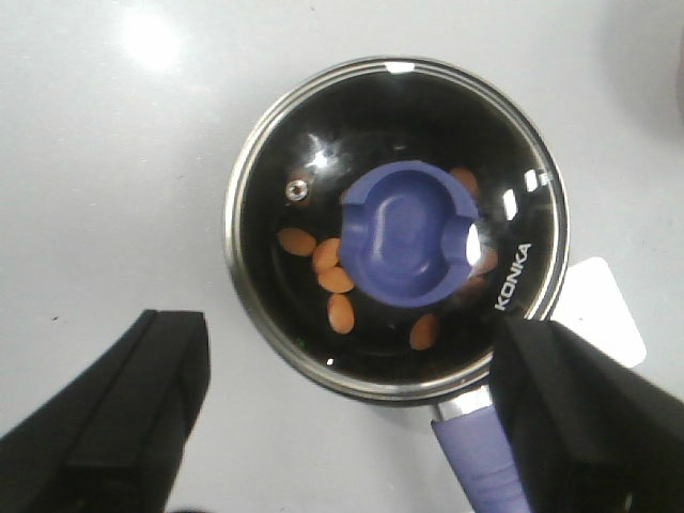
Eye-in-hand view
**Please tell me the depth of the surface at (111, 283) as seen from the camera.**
353 mm.

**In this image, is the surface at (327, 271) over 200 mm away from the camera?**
Yes.

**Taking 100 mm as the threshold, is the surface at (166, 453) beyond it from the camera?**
No.

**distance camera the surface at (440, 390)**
263 mm.

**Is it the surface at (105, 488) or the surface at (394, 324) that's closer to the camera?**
The surface at (105, 488).

